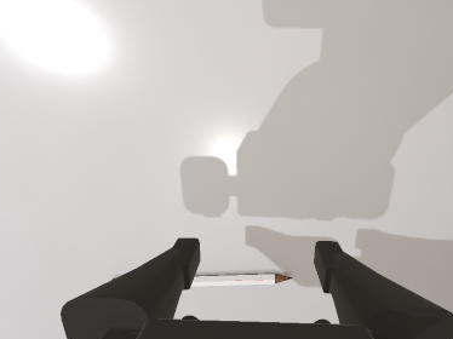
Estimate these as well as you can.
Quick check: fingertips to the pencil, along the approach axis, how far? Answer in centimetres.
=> around 2.9 centimeters
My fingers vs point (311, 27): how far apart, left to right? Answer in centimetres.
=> 2.5 centimeters to the right
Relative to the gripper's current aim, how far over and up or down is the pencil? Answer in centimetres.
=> 1.2 centimeters to the left, 4.1 centimeters down
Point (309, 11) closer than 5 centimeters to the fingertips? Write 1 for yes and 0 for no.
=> 0
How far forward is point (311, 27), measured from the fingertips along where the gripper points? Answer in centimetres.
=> around 3.0 centimeters
